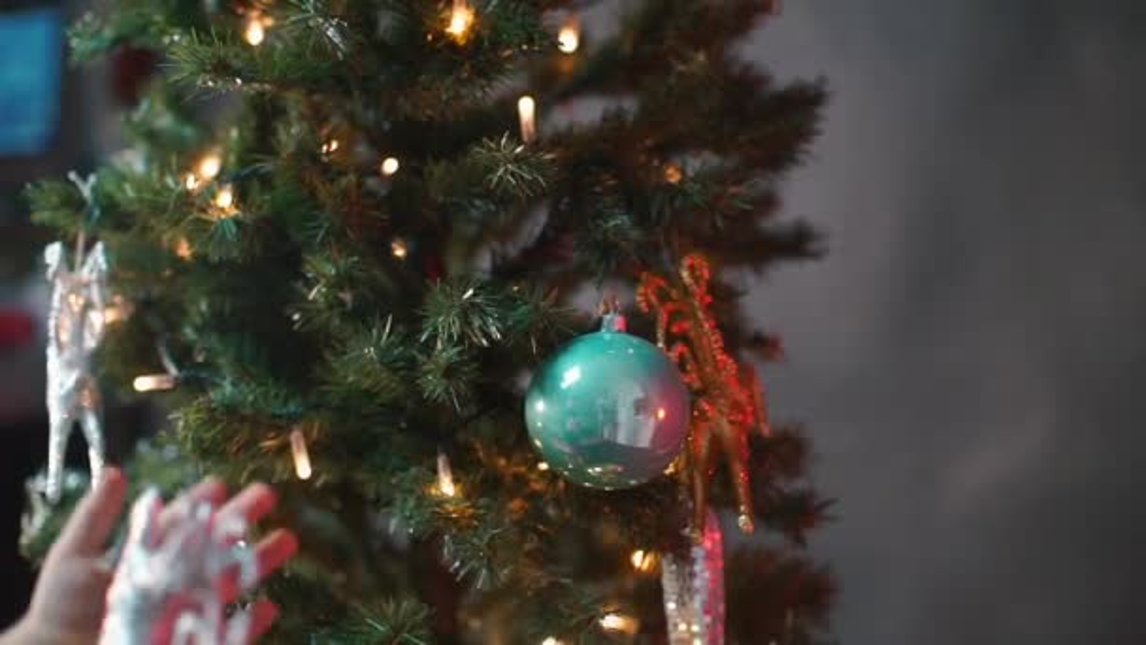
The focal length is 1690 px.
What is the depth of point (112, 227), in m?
0.861
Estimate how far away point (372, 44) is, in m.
0.775
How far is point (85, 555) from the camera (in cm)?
67.2
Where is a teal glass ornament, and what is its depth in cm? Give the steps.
Location: (607, 410)
Edges: (530, 383), (687, 434)
Span in pixels = √((687 − 530)² + (434 − 383)²) = 165 px
Real span ≈ 7.0 cm
Depth = focal length × real span / span in pixels = 1690 × 7.0 / 165 = 71.7 cm
